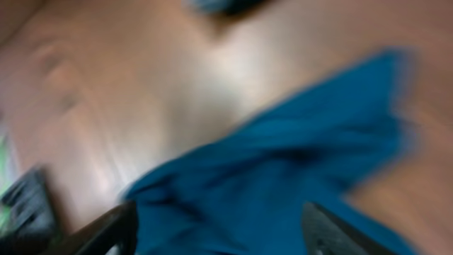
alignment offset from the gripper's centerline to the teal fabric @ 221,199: Left: 0.5 cm, down: 13.6 cm.
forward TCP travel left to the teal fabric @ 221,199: 15.7 cm.
